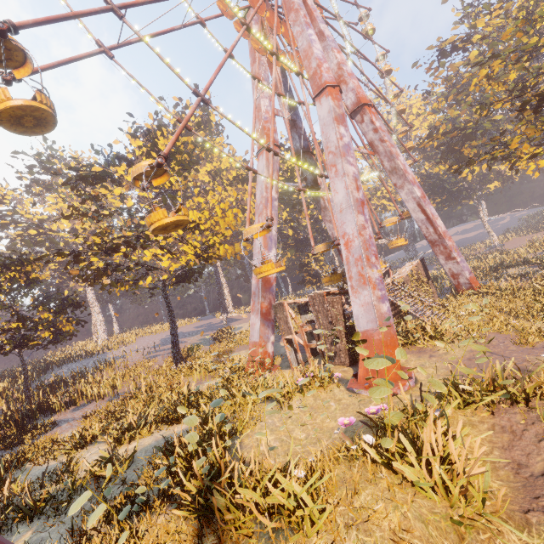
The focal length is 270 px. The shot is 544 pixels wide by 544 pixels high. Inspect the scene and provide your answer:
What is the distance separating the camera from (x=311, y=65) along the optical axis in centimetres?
1688

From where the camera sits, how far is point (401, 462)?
16.4ft

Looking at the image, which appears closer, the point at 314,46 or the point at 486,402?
the point at 486,402

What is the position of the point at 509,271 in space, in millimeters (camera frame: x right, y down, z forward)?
(22505, -40, 25766)

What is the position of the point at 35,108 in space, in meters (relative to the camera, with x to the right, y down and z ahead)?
(-7.55, -5.22, 8.68)

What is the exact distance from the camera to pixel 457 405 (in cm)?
755

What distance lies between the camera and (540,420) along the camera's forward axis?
6.25 meters

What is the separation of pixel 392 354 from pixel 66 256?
1947 cm

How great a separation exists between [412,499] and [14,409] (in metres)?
25.2

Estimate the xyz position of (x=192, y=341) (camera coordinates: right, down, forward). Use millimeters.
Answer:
(-9450, 8238, 32344)

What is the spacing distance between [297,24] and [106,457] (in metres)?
25.2

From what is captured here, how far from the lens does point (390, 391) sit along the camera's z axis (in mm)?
5203

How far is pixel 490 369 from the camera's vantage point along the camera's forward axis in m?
7.38

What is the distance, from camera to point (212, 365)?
20.6 m

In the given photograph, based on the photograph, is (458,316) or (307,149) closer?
(458,316)

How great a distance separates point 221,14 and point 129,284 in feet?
72.3

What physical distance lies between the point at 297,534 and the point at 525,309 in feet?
54.6

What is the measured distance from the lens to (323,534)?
447cm

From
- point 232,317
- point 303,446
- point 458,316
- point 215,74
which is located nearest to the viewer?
point 303,446

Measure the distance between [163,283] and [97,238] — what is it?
22.6 feet

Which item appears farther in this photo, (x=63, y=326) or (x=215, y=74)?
(x=63, y=326)

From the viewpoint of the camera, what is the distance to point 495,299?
1681cm

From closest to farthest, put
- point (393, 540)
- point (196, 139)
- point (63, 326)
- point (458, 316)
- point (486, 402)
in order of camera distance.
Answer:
point (393, 540), point (486, 402), point (458, 316), point (63, 326), point (196, 139)
